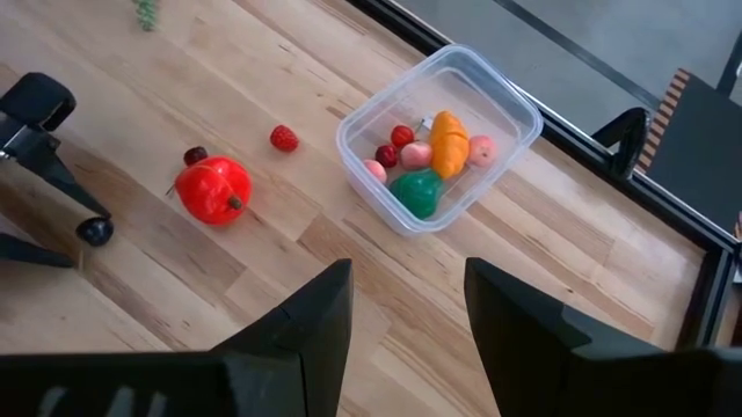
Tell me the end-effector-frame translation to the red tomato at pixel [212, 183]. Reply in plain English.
In the gripper's own frame, the offset from the fingertips to the red tomato at pixel [212, 183] is 14.8 cm to the left, 3.4 cm down and 20.1 cm forward.
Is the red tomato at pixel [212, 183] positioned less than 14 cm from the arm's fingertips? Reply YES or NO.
NO.
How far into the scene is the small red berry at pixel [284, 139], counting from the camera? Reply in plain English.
In this image, the depth of the small red berry at pixel [284, 139] is roughly 37.0 cm.
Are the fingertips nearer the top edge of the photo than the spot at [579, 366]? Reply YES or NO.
YES.
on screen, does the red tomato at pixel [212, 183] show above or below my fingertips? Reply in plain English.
The red tomato at pixel [212, 183] appears above the fingertips in the picture.
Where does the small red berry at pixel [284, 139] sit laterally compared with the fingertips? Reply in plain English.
The left-right offset of the small red berry at pixel [284, 139] with respect to the end effector is 10.4 cm to the left.
